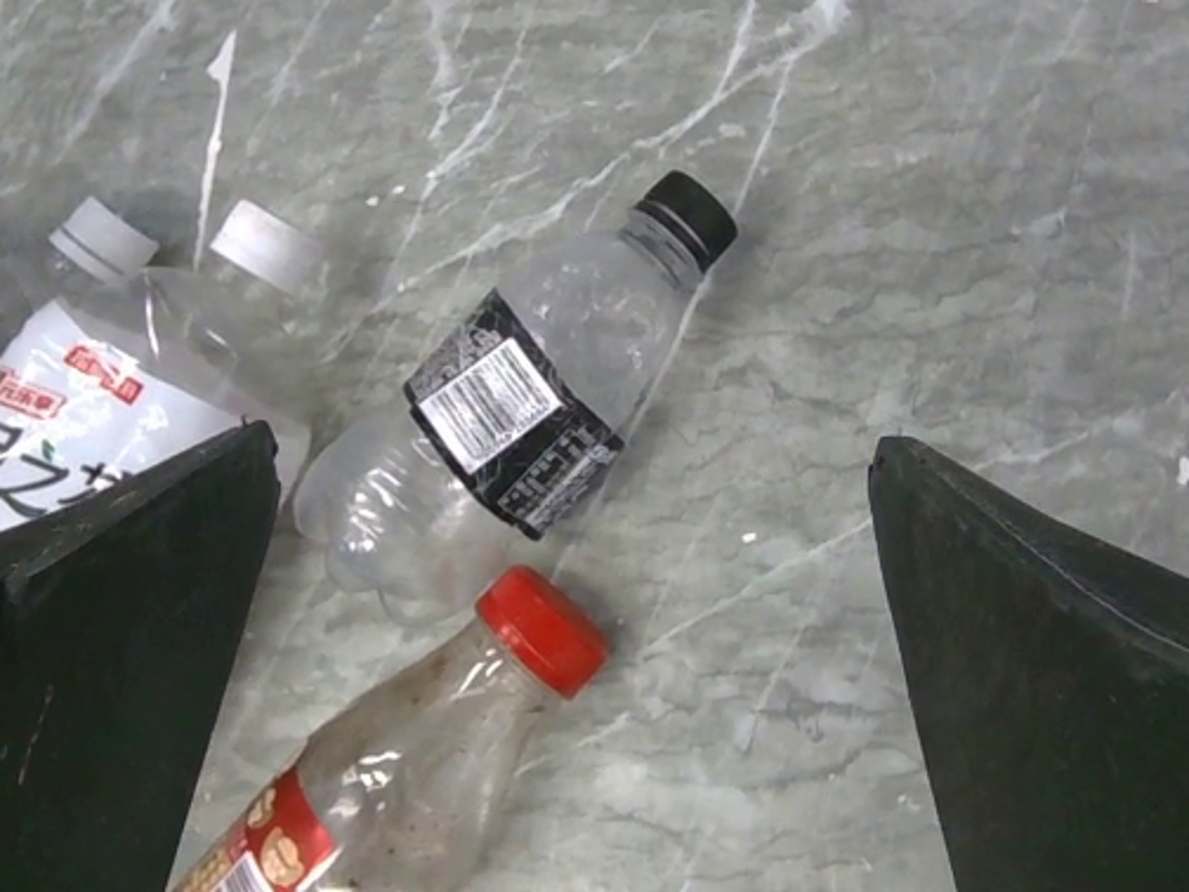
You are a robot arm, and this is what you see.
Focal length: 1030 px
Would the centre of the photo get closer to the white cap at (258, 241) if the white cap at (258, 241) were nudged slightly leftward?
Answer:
No
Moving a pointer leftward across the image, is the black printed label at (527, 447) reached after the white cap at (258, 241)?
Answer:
No
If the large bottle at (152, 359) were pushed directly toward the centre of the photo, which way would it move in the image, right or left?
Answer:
Right
